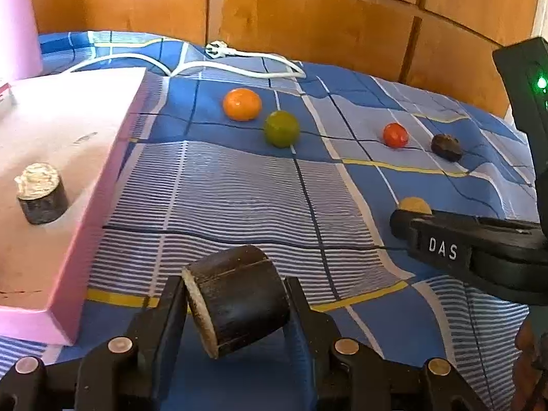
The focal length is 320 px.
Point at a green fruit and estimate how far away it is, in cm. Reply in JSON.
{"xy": [281, 127], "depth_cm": 26.5}
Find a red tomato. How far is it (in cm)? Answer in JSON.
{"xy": [395, 137], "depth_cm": 30.1}
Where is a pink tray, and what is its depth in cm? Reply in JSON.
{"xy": [69, 120], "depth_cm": 27.6}
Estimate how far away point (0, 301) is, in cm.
12.3
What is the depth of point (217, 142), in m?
0.269
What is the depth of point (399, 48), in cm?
50.4
